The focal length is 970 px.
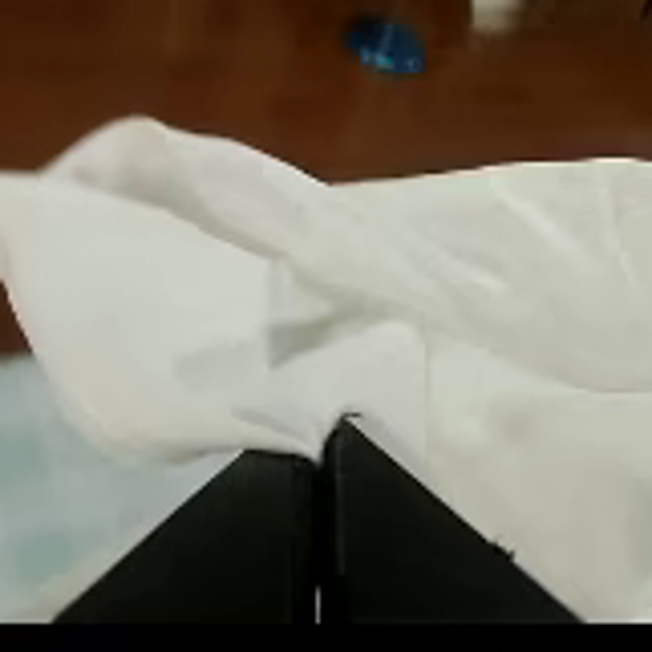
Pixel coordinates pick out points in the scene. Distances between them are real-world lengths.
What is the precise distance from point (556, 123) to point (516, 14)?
461mm

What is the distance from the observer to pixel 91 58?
1.871 meters

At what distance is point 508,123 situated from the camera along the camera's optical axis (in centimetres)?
232.6

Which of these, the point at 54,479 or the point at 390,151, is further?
the point at 390,151

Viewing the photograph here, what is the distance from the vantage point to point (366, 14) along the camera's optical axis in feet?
7.718

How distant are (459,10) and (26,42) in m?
1.237

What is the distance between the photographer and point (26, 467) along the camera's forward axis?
0.674 metres

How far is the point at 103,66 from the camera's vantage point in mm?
1871

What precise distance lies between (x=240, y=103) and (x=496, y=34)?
924 mm

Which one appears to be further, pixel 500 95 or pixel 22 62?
pixel 500 95

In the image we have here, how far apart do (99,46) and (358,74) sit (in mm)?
593

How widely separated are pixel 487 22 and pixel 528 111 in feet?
1.170

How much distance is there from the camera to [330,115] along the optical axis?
81.01 inches

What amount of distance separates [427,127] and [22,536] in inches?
67.13

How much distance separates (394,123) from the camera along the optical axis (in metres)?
2.143

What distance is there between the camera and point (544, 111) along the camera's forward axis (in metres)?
2.411

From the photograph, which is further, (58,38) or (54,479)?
(58,38)

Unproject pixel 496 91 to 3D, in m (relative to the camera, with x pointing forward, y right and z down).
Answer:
(2.379, 0.419, -0.579)

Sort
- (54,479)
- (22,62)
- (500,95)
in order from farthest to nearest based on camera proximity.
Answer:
(500,95) > (22,62) > (54,479)

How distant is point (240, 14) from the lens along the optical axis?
216.4 cm

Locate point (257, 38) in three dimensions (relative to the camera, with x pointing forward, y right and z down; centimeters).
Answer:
(212.9, -15.2, -63.5)

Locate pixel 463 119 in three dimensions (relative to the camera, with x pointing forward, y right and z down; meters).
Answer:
(2.263, 0.322, -0.484)

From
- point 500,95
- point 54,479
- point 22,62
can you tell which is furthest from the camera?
point 500,95
